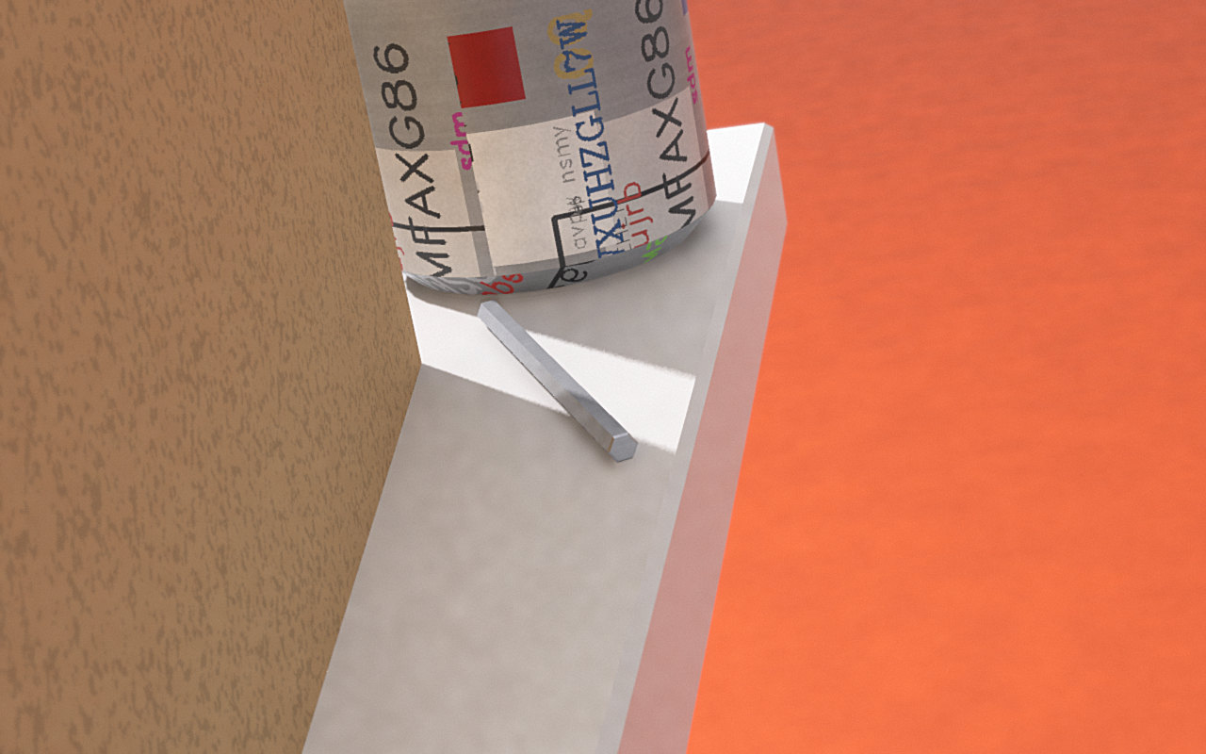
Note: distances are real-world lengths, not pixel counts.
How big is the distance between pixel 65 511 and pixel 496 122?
22.1 cm

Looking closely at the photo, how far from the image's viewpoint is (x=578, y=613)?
268mm

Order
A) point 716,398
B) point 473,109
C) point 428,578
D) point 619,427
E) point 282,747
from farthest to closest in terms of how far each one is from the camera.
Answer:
point 473,109 > point 716,398 > point 619,427 > point 428,578 > point 282,747

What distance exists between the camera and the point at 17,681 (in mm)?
161

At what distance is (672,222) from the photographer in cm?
40.7

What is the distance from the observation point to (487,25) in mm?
381

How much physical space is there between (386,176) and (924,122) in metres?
2.600

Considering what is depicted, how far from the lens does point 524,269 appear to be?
1.307 ft

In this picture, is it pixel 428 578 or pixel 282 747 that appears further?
pixel 428 578

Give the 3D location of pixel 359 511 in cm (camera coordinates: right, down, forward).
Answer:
(-3.7, 2.1, 30.0)

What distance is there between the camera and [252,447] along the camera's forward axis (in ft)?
0.801

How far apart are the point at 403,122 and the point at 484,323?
1.79 inches

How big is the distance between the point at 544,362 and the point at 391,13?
83 mm

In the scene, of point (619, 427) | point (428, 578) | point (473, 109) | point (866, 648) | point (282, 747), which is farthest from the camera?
point (866, 648)

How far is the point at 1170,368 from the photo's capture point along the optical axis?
1.908 m

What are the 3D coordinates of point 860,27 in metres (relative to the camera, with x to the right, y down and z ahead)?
(0.478, -0.647, 3.641)

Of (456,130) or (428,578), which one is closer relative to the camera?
(428,578)

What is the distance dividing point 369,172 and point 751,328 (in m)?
0.100

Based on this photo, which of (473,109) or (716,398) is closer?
(716,398)

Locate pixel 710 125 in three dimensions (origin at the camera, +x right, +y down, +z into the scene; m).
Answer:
(0.172, -0.401, 3.135)

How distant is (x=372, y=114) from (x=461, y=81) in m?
0.025

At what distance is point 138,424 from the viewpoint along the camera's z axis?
0.202 metres

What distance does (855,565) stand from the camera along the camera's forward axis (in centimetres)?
163.4
